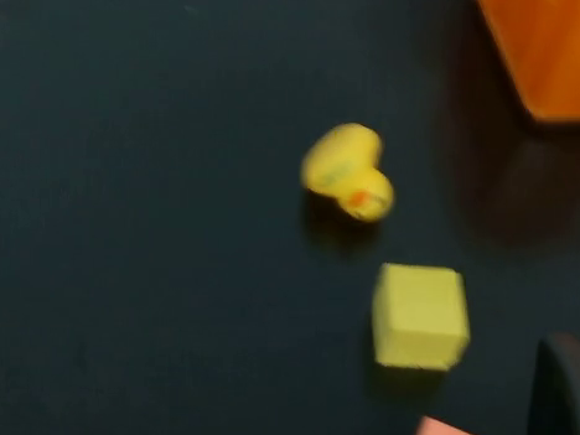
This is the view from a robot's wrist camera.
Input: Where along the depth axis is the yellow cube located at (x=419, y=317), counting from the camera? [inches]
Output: 14.3 inches
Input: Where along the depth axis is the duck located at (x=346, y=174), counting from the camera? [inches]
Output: 16.4 inches
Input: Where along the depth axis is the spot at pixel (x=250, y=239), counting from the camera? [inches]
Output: 16.8 inches
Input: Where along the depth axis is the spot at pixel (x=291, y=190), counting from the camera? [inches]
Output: 17.8 inches
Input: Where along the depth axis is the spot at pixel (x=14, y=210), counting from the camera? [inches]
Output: 16.7 inches
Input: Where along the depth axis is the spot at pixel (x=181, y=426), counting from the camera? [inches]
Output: 14.0 inches
